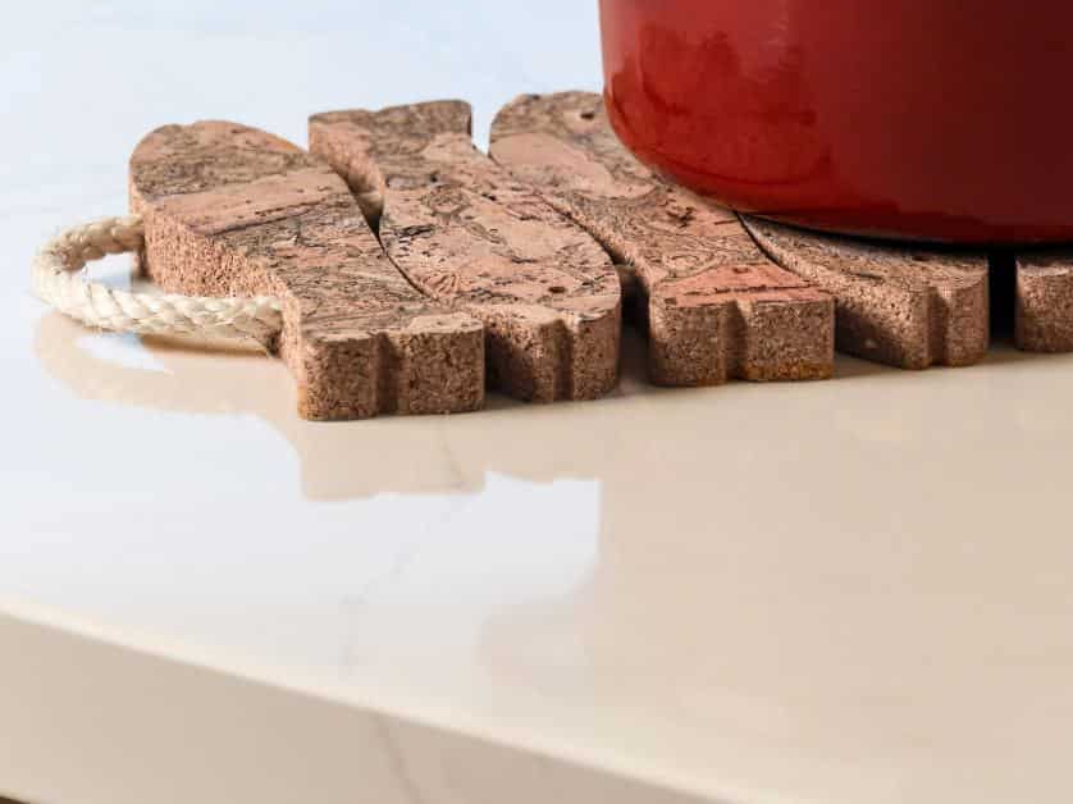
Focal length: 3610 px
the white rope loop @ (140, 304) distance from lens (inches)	37.9
